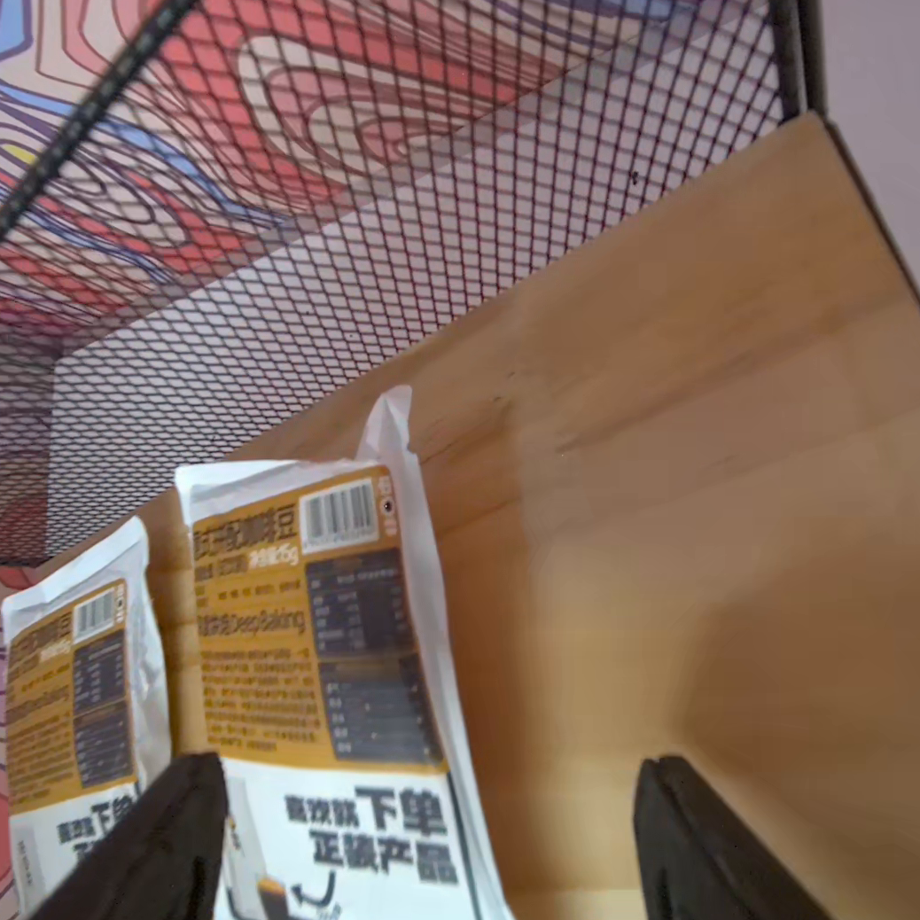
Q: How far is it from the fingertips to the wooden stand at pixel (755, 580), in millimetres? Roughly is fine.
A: 64mm.
